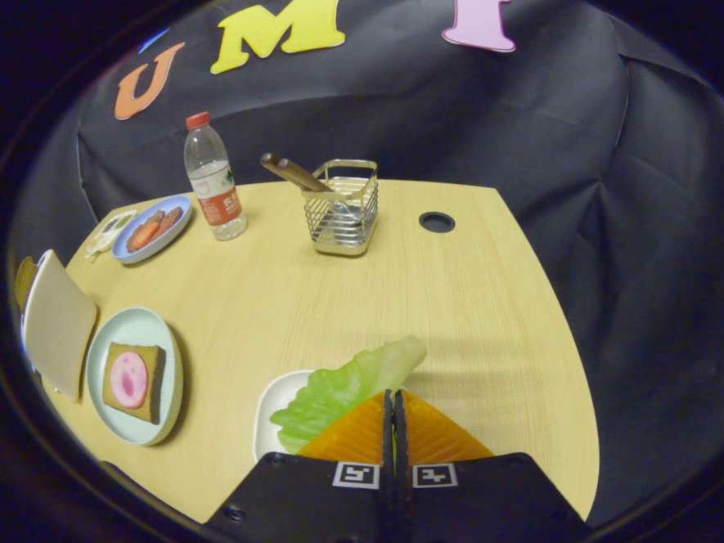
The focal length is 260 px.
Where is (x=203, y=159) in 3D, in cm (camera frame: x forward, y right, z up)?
(27.6, -22.4, 17.4)

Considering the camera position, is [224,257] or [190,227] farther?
[190,227]

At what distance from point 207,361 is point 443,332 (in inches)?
10.34

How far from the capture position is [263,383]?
224 mm

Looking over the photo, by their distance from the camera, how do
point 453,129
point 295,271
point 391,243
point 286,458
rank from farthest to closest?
point 453,129 → point 391,243 → point 295,271 → point 286,458

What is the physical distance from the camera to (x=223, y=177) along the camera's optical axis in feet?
1.046

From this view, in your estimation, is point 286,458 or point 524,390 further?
point 524,390

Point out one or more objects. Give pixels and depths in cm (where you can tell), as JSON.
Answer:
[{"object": "tray", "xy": [265, 410], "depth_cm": 19.6}, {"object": "greens", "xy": [343, 385]}, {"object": "bread", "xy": [132, 381]}]

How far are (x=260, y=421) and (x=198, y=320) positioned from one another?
0.166 m

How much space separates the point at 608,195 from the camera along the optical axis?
1.332 ft

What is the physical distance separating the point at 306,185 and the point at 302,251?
124 millimetres

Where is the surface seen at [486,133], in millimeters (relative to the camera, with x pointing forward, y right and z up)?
(497, 281, 387)

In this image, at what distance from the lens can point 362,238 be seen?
0.325 m

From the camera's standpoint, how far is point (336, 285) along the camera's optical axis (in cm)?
30.8

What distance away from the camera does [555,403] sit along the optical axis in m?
0.177

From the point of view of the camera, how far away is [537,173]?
1.716ft

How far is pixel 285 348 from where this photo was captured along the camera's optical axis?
0.825 feet

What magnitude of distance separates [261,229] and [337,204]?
15.2 centimetres
